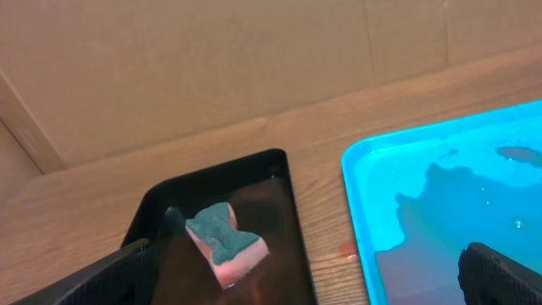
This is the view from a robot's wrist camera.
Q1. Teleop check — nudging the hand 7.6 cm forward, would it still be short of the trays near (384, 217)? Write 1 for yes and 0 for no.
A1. 1

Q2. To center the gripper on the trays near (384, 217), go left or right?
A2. The trays near (384, 217) lie to the gripper's right.

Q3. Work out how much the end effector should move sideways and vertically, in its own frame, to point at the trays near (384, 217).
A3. Shift 7.5 cm to the right and 13.3 cm down.

